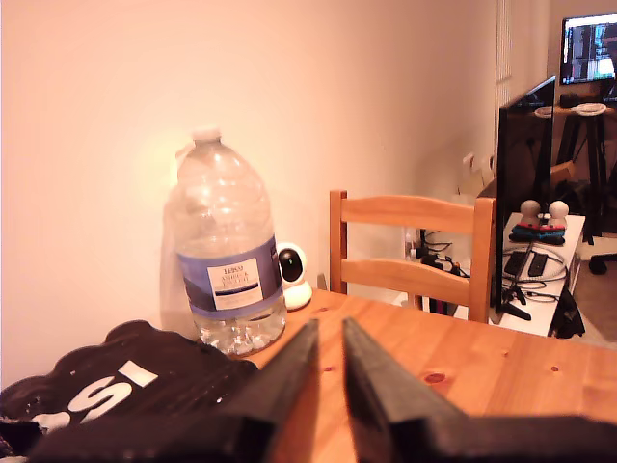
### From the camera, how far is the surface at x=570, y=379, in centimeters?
55.4 centimeters

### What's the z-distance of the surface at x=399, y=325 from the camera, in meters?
0.714 meters

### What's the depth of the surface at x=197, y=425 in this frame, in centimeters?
5.7 centimeters

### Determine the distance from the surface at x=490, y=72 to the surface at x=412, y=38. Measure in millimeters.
920 millimeters

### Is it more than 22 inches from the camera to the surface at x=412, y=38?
yep

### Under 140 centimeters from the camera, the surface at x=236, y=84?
yep

